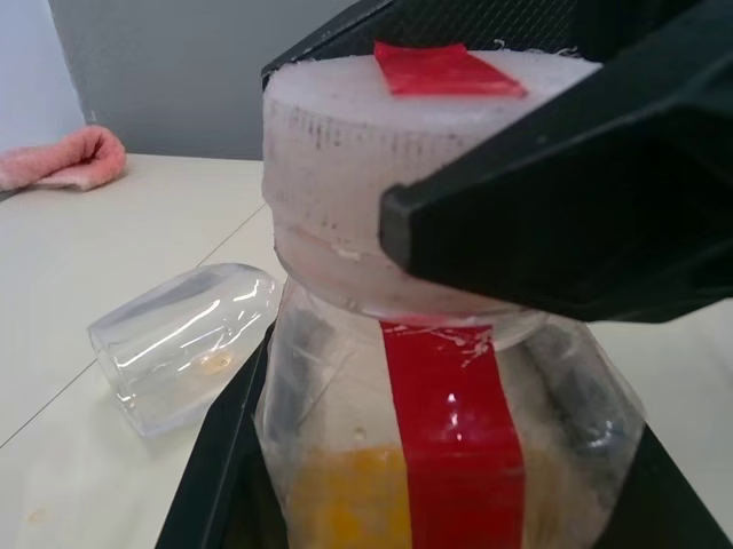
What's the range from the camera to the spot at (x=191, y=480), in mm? I'd estimate 57 millimeters.
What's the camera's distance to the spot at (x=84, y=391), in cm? Roughly 24 centimeters.
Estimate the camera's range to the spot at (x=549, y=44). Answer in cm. The spot at (x=549, y=44) sits about 7 centimeters away.
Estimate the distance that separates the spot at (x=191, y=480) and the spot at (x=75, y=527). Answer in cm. Close to 17 centimeters.
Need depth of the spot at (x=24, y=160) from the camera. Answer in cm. It's roughly 51 centimeters from the lens.
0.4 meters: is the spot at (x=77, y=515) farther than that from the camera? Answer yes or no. no
